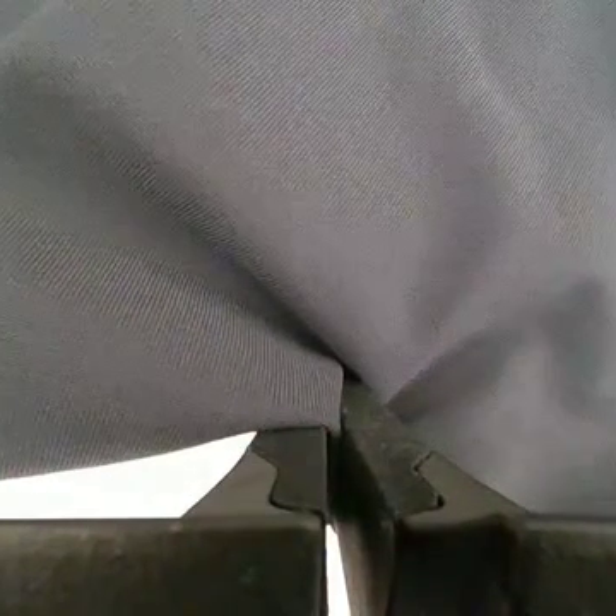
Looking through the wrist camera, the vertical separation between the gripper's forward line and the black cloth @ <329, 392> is 0.9 centimeters up.
